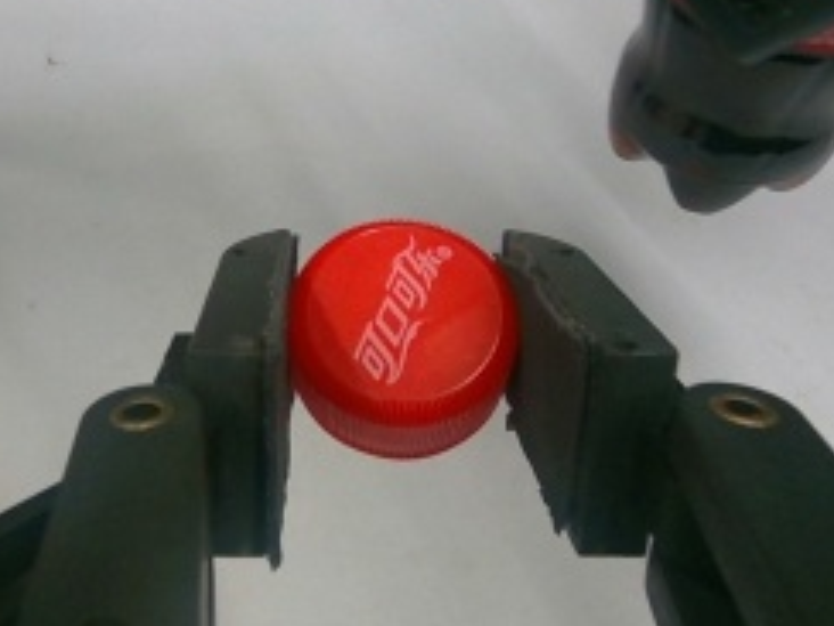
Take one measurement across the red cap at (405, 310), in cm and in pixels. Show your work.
Physical span ≈ 2.8 cm
Edge pixels: (405, 220), (405, 456)
Span in pixels = 456 − 220 = 236 px
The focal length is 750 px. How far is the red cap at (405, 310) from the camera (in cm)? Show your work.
Distance from the camera = focal length × physical span / span in pixels = 750 × 2.8 / 236 = 8.9 cm
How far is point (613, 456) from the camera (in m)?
0.074
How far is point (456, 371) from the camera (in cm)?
8.3
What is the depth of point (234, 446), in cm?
7.4
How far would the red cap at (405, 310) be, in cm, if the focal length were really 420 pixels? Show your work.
Distance from the camera = focal length × physical span / span in pixels = 420 × 2.8 / 236 = 5.0 cm
